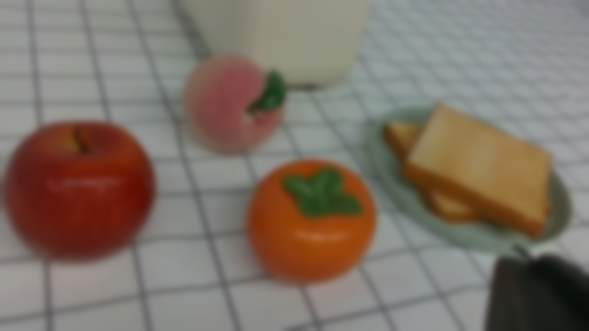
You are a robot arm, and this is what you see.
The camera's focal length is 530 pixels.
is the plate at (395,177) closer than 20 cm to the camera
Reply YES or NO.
NO
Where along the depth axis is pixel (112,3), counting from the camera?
about 57.9 cm
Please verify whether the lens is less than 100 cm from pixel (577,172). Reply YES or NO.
YES
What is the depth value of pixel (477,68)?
about 68.9 cm
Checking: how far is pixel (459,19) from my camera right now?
about 83.0 cm
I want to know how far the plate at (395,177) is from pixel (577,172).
about 22.5 cm
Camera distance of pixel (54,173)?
about 27.2 cm
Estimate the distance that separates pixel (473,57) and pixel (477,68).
about 3.8 cm
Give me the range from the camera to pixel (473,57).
about 72.0 cm
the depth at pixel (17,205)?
about 27.5 cm
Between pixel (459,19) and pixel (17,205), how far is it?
about 73.0 cm
